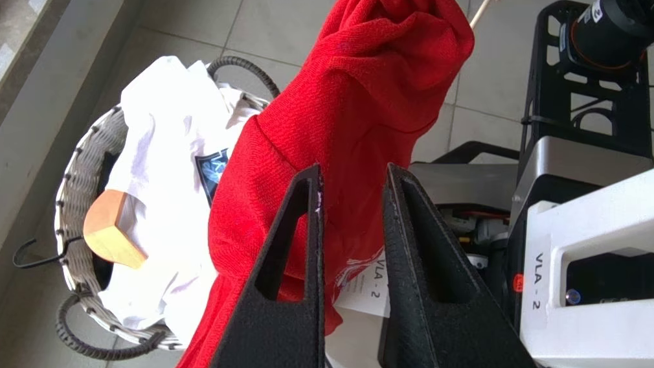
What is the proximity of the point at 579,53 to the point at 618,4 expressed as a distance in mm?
71

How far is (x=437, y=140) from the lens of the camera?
104.4 cm

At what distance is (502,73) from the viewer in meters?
1.133

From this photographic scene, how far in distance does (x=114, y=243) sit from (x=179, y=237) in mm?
86

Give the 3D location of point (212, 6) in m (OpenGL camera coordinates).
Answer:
(-0.305, 0.469, -1.109)

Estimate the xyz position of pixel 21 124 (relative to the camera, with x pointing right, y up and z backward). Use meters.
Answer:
(-0.564, 0.109, -0.755)

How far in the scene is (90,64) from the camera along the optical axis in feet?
3.057

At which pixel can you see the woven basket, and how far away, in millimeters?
(78, 169), 591 millimeters

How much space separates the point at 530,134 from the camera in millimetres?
554

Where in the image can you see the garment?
[340,104]

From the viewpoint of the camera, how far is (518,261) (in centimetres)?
49.9

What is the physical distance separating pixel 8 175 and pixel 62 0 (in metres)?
0.343

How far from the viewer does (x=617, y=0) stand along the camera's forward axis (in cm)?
49.7

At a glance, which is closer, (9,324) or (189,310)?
(189,310)

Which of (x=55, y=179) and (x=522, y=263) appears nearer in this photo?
(x=522, y=263)

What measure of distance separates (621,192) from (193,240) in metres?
0.478

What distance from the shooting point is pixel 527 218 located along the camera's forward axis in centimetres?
51.2

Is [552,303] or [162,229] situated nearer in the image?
[552,303]

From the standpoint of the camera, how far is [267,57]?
107.2cm
